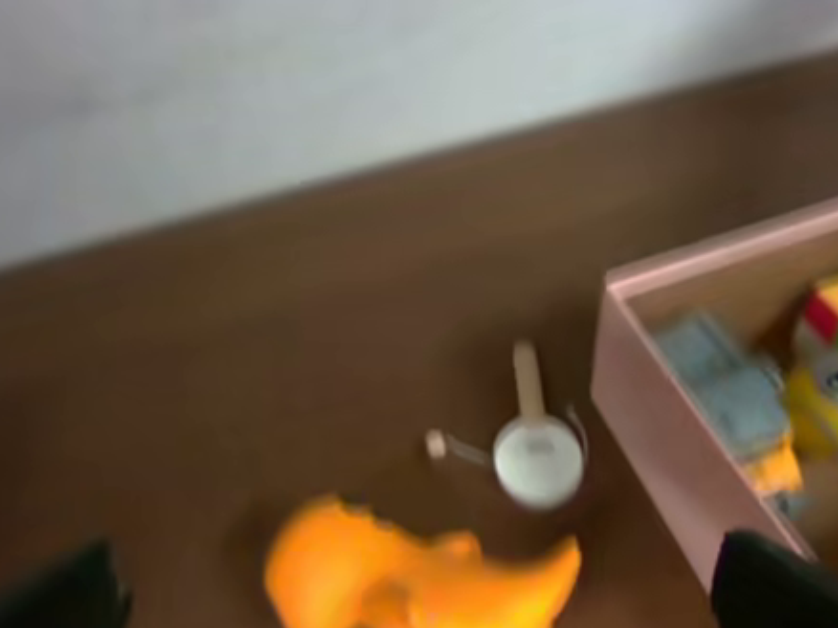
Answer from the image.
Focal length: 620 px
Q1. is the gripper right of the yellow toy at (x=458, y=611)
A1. nope

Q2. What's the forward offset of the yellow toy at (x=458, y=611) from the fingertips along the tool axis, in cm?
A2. I'd say 11.3 centimeters.

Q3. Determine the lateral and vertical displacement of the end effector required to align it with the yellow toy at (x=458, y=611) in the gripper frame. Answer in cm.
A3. You'd move 1.4 centimeters right and 14.2 centimeters down.

